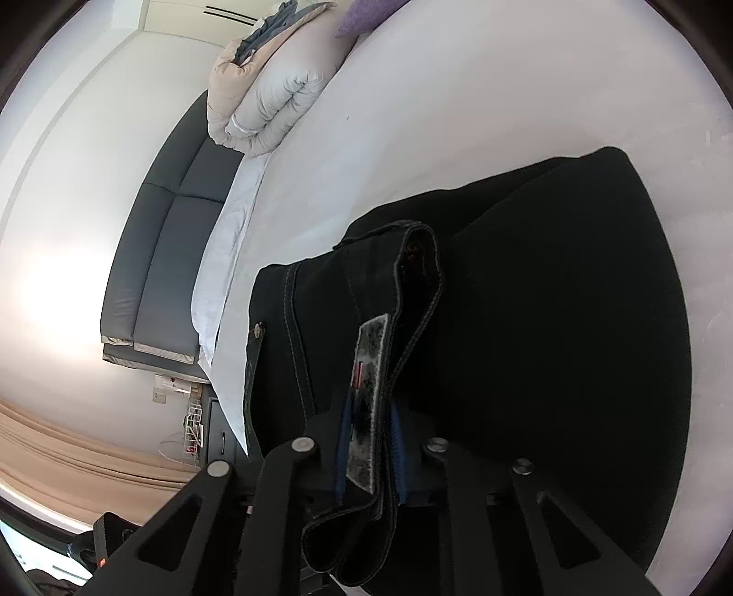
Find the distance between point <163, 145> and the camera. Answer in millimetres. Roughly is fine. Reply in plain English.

The range from the camera to point <163, 145> is 1153 mm.

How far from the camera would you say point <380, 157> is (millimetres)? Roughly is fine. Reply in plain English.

The range from the camera to point <380, 157> is 248 mm.

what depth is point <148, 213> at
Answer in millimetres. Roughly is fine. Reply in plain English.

The depth at point <148, 213> is 1145 mm.

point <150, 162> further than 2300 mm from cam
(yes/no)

no

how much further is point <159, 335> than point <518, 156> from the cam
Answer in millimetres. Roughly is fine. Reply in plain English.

Along the optical axis, point <159, 335> lies beyond point <518, 156> by 1044 mm.

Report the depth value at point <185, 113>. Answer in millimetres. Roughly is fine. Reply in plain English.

Point <185, 113> sits 1206 mm from the camera.

